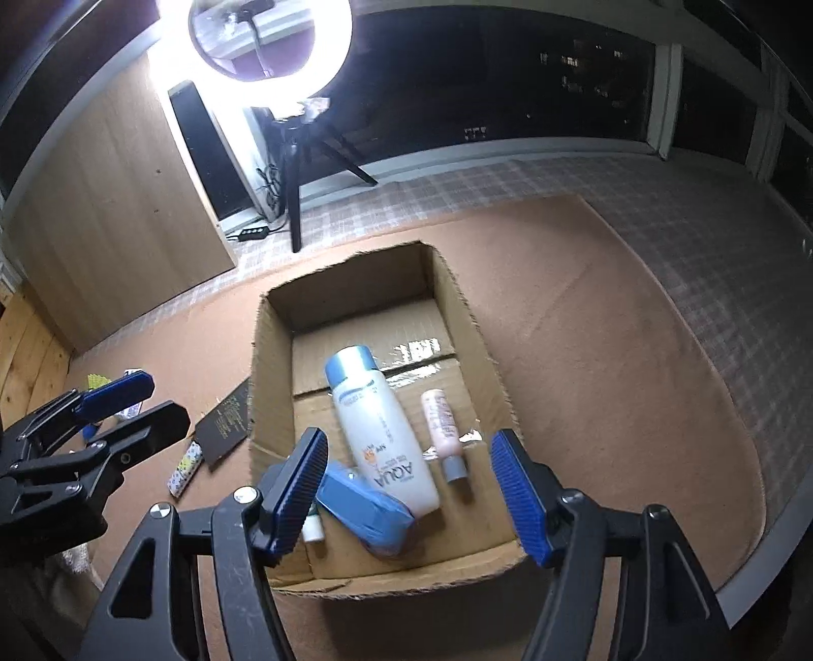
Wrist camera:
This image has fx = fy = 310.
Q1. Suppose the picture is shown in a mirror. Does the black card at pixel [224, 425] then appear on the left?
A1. No

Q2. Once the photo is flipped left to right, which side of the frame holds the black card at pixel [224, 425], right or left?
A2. Right

